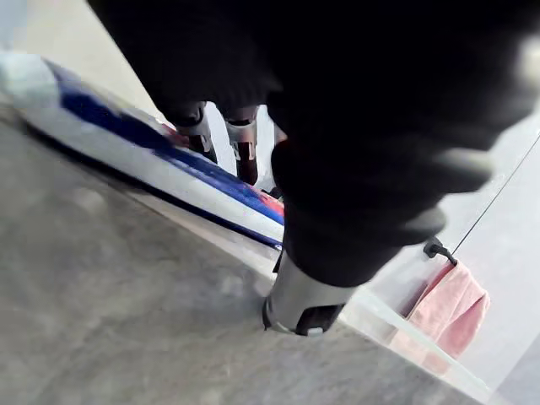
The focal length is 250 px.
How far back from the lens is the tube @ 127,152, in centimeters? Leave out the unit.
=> 8.5
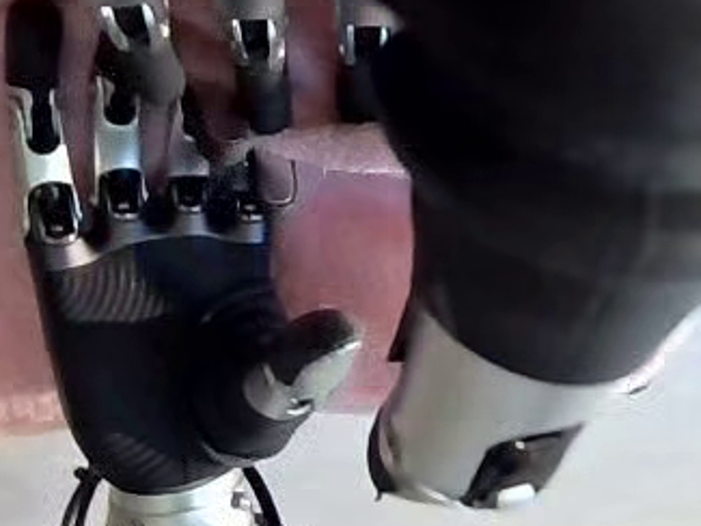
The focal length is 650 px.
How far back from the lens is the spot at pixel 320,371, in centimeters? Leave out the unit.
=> 17.7
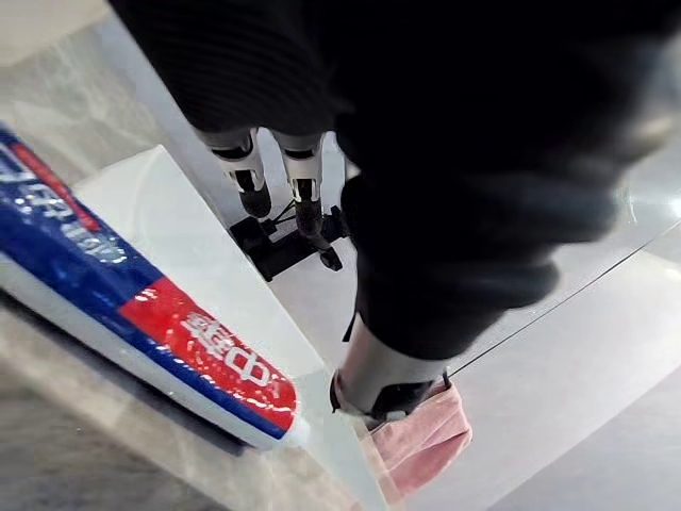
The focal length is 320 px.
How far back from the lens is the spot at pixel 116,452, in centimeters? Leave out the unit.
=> 9.0
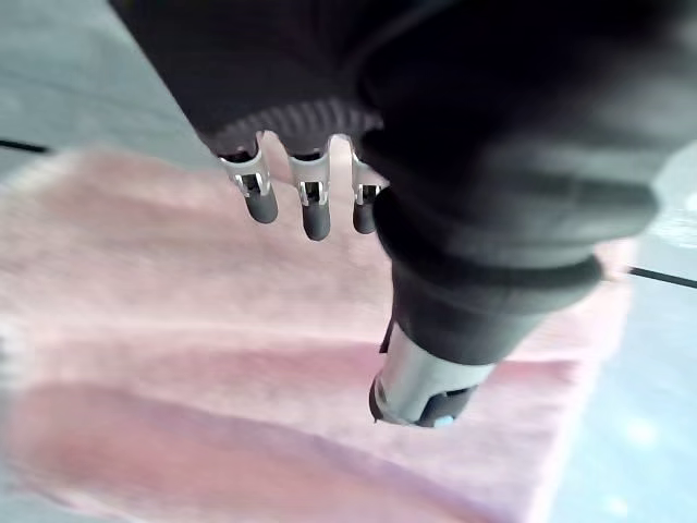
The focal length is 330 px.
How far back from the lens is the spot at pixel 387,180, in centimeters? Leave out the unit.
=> 7.0
